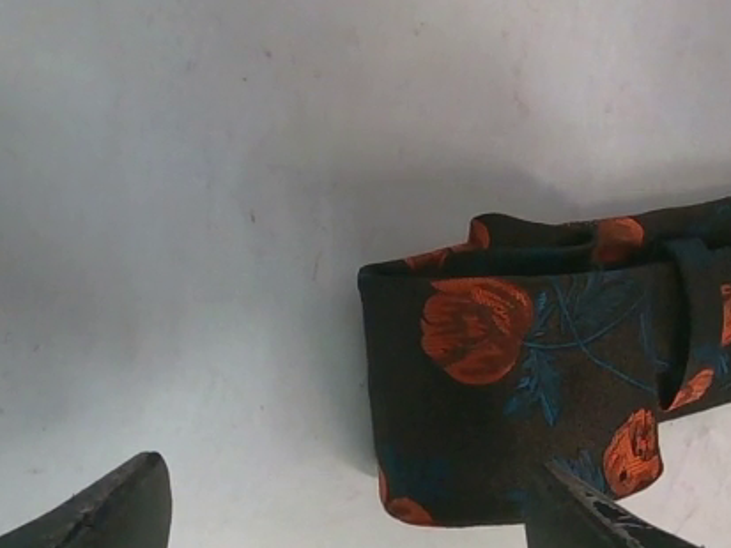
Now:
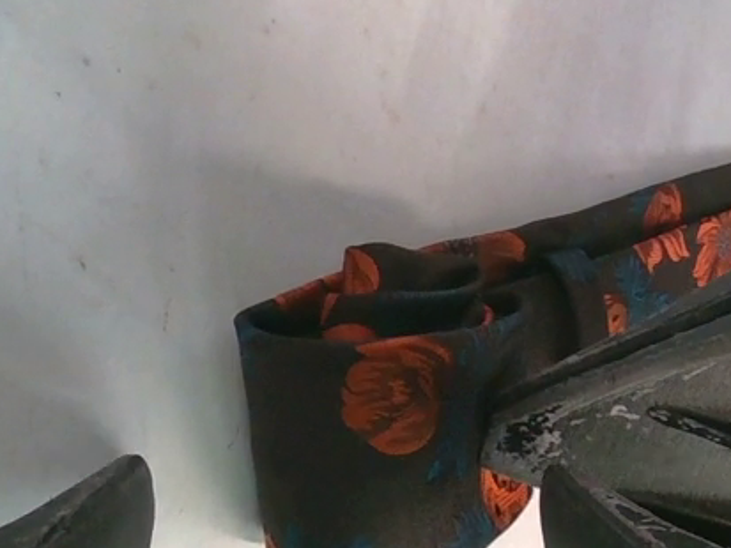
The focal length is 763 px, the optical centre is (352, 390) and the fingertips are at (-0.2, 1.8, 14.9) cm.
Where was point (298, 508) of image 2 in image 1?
[390, 429]
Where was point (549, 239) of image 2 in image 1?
[669, 227]
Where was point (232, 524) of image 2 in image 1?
[357, 456]
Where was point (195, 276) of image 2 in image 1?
[343, 235]
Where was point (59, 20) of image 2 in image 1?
[249, 21]
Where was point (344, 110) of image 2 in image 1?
[480, 101]
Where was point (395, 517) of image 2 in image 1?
[476, 444]
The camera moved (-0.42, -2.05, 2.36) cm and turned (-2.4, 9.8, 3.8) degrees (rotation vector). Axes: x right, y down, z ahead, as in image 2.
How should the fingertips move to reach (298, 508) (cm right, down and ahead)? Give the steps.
In image 1: (390, 429)
Lens distortion: small
Corrected for the turn = (390, 429) rotated by (2.4, -9.8, -3.8) degrees = (261, 399)
Shift in y = 399 − 508 = -109 px
Pixels from centre = 399 − 390 = 9 px
Depth = (focal length × move down − pixels from centre × move ahead) ÷ shift = (763 × (-2.05) − 9 × 2.36) ÷ (-109) = (-1564.15 − 21.24) ÷ (-109) = -1585.39 ÷ (-109) = 14.5 cm
Right of the camera = (x − centre x) × depth ÷ focal length = (298 − 352) × 14.5 ÷ 763 = -1.0 cm
Down from the camera = (y − centre y) × depth ÷ focal length = (508 − 390) × 14.5 ÷ 763 = 2.2 cm
From the fingertips = (right, down, depth) − fingertips = (-1.0, 2.2, 14.5) − (-0.2, 1.8, 14.9) = (-0.8, 0.4, -0.4) cm
Would closing now pinch that exact spot? yes
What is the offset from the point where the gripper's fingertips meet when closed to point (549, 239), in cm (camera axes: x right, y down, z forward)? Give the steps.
In image 1: (669, 227)
Lens distortion: small
Corrected for the turn = (669, 227) rotated by (2.4, -9.8, -3.8) degrees = (515, 187)
Shift in y = 187 − 239 = -52 px
Pixels from centre = 187 − 390 = -203 px
Depth = (focal length × move down − pixels from centre × move ahead) ÷ shift = (763 × (-2.05) − (-203) × 2.36) ÷ (-52) = (-1564.15 − (-479.08)) ÷ (-52) = -1085.07 ÷ (-52) = 20.9 cm
Right of the camera = (x − centre x) × depth ÷ focal length = (549 − 352) × 20.9 ÷ 763 = 5.4 cm
Down from the camera = (y − centre y) × depth ÷ focal length = (239 − 390) × 20.9 ÷ 763 = -4.1 cm
From the fingertips = (right, down, depth) − fingertips = (5.4, -4.1, 20.9) − (-0.2, 1.8, 14.9) = (5.6, -5.9, 6.0) cm
Would closing now pinch that exact spot? no
